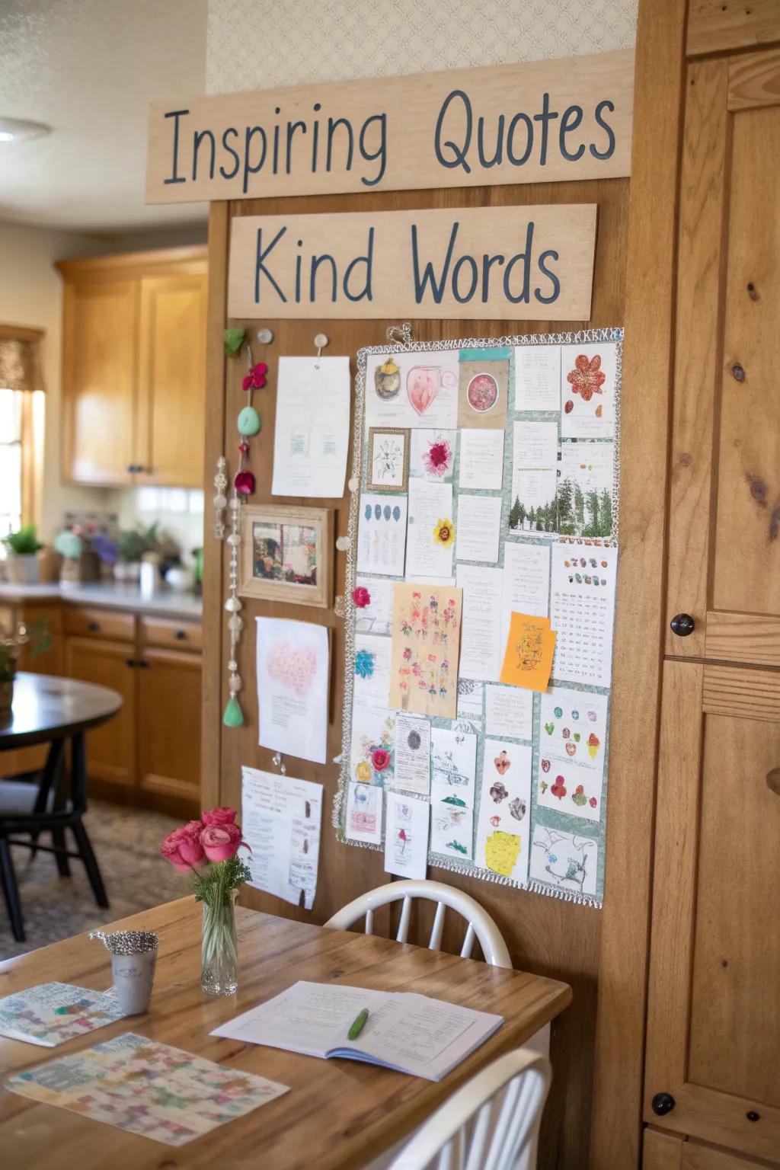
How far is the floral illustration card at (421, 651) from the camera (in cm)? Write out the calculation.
Edges: (429, 584), (422, 717)
True span ≈ 23.2 cm
Span in the image = √((429 − 422)² + (717 − 584)²) = 133 px
Focal length ≈ 1170 px
Distance from the camera = focal length × true span / span in the image = 1170 × 23.2 / 133 = 204.1 cm
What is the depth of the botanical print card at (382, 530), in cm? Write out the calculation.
Edges: (384, 495), (379, 574)
True span ≈ 14.3 cm
Span in the image = √((384 − 379)² + (574 − 495)²) = 79 px
Distance from the camera = focal length × true span / span in the image = 1170 × 14.3 / 79 = 211.8 cm
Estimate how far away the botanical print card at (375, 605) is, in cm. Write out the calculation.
Edges: (372, 577), (372, 633)
True span ≈ 10.2 cm
Span in the image = 633 − 577 = 56 px
Distance from the camera = focal length × true span / span in the image = 1170 × 10.2 / 56 = 213.1 cm
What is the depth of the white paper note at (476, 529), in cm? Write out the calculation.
Edges: (480, 495), (476, 563)
True span ≈ 11.5 cm
Span in the image = √((480 − 476)² + (563 − 495)²) = 68 px
Distance from the camera = focal length × true span / span in the image = 1170 × 11.5 / 68 = 197.9 cm
